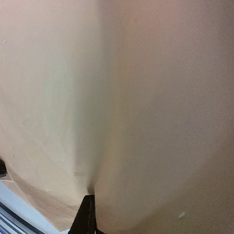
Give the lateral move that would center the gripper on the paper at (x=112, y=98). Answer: 1.3 cm to the right.
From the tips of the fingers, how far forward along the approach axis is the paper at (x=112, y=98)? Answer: Approximately 6.8 cm.
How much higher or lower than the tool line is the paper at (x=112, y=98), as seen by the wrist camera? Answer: Jog 4.1 cm up.
